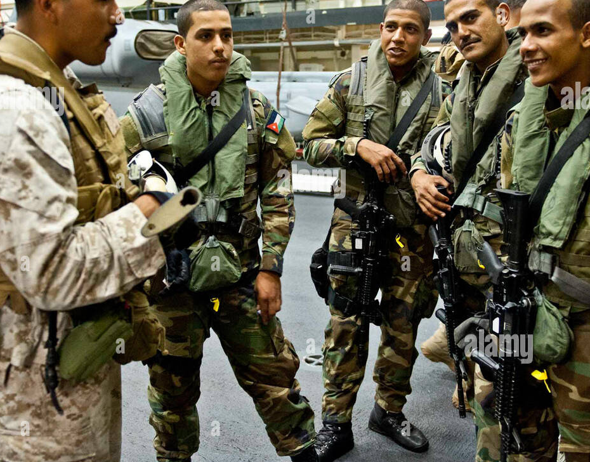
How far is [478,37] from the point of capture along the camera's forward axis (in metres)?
2.46

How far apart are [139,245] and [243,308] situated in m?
1.06

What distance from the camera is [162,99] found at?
7.65 feet

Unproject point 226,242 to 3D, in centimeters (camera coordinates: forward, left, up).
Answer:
(233, 25, -4)

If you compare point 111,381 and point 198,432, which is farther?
point 198,432

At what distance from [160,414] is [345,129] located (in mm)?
1530

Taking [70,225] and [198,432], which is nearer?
[70,225]

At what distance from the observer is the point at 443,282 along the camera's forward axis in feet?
8.29

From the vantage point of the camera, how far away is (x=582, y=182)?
1.71 m

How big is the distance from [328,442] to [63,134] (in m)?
1.94

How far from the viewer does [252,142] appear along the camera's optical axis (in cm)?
238

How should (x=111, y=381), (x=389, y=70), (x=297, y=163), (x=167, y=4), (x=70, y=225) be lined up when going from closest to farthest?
(x=70, y=225)
(x=111, y=381)
(x=389, y=70)
(x=297, y=163)
(x=167, y=4)

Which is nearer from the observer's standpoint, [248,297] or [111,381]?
[111,381]

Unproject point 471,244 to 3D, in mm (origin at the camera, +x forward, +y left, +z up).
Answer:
(2419, -689, -50)

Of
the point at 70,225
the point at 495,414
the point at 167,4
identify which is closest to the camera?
the point at 70,225

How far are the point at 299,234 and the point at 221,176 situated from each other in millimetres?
4121

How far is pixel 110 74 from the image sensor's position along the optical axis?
886 centimetres

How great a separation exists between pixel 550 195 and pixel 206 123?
4.02ft

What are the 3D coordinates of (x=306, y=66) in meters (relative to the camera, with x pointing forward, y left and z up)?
(12.03, -0.23, 3.21)

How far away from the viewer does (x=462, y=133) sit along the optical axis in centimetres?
245

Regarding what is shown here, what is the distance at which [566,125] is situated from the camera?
183cm

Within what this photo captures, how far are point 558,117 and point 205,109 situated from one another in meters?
1.23

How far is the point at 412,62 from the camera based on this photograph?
284 cm
